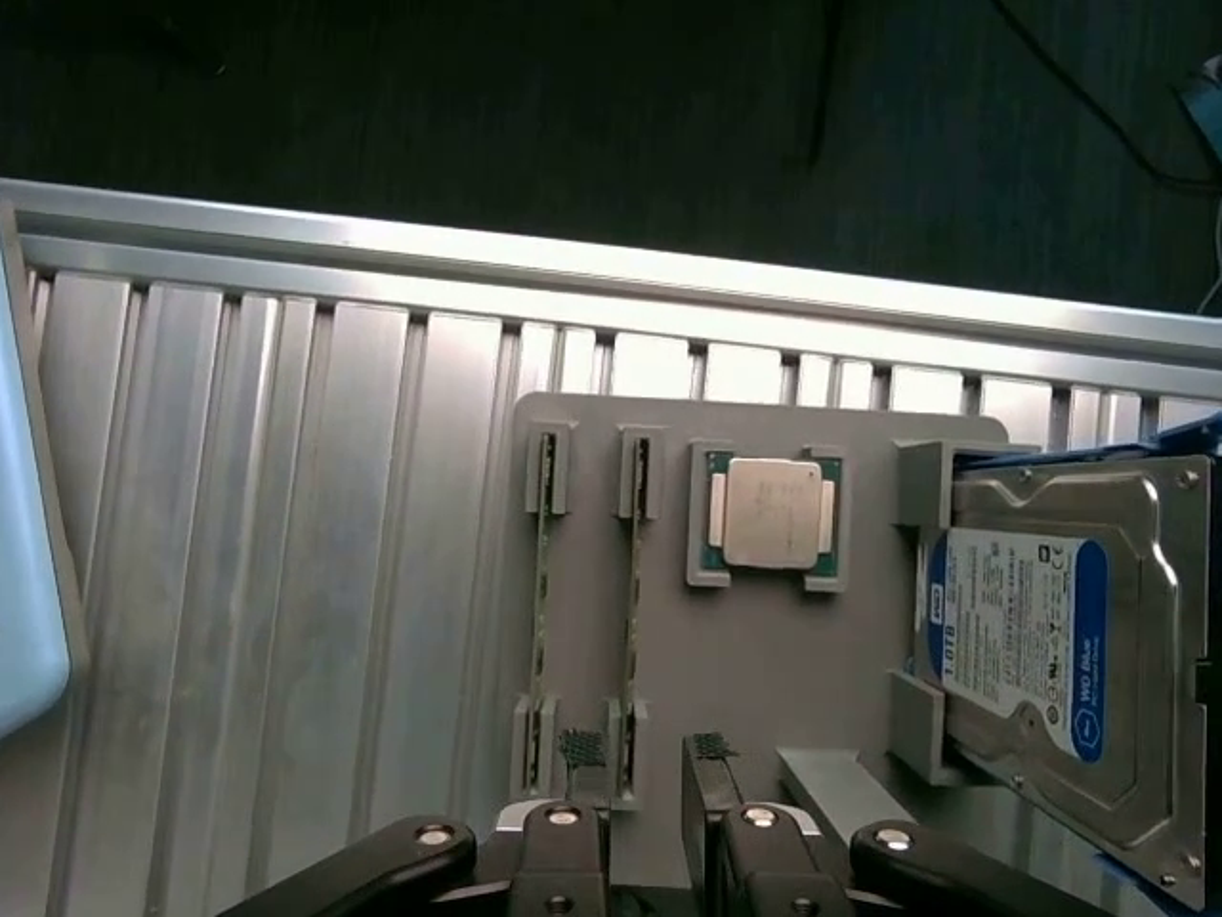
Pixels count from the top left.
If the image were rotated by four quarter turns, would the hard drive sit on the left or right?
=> right
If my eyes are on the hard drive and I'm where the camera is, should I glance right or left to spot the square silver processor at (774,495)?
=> left
